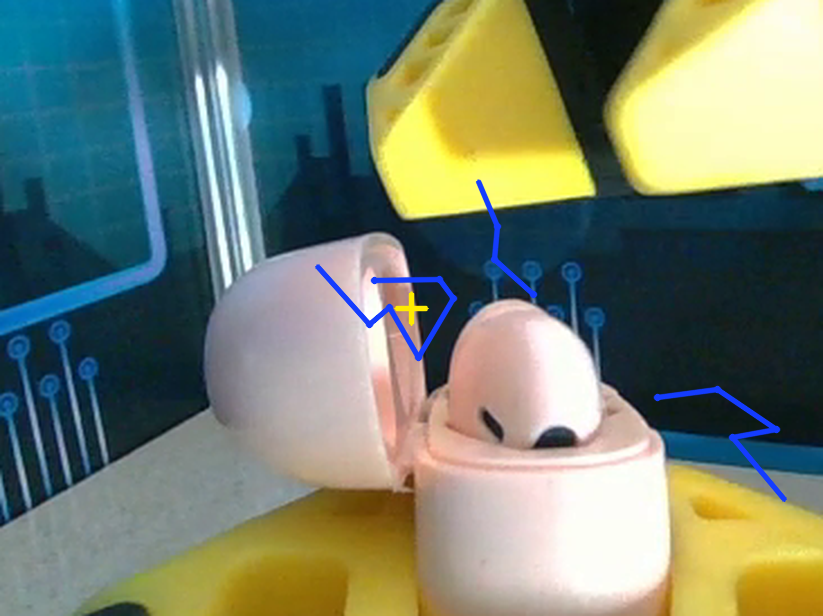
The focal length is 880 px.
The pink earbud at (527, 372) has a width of 0.013 meters.
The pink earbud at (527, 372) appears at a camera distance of 0.068 meters.
